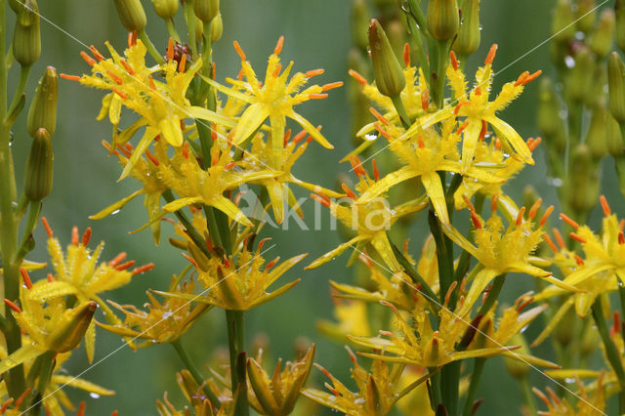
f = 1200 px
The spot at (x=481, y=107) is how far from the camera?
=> Depth: 0.119 m.
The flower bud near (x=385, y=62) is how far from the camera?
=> Depth: 0.118 m.
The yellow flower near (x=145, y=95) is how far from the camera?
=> Depth: 0.122 m.
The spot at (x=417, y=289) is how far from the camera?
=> Depth: 0.118 m.
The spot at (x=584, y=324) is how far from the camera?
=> Depth: 0.149 m.
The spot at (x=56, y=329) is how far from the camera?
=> Depth: 0.117 m.
